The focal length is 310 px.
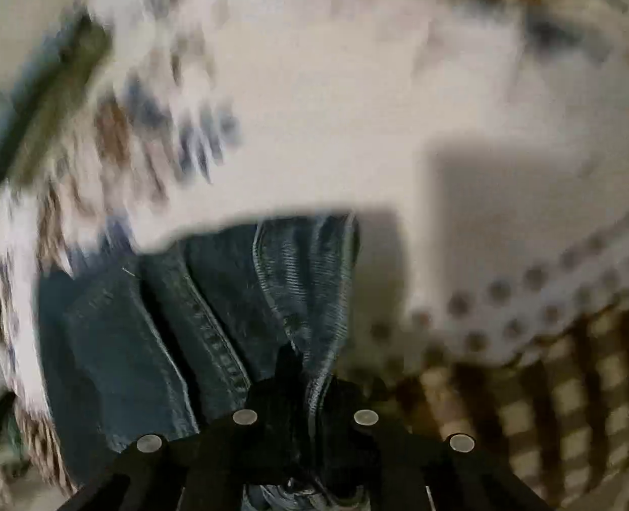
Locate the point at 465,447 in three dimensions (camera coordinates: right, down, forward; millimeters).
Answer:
(41, 50, 62)

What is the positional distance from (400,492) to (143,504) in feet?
0.185

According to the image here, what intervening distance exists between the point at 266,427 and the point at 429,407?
8.6 cm

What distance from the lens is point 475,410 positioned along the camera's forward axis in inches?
4.60

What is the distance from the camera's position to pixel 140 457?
5.7 centimetres

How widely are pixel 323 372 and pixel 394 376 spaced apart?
0.051 m

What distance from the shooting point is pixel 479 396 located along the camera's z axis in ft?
0.385

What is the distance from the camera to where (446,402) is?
12.3 centimetres

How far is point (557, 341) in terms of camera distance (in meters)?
0.102

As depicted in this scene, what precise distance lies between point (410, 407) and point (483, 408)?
0.120ft

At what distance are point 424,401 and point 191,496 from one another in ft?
0.374

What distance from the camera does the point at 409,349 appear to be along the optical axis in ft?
0.429

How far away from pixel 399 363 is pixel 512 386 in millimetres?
58

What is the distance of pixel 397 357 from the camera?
0.133 meters

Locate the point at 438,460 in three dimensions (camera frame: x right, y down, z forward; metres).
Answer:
(0.034, 0.053, 0.063)

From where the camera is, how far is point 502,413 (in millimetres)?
111

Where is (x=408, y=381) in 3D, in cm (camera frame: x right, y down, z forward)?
(4.4, 5.8, 13.1)

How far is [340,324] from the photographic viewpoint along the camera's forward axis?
10.7 cm
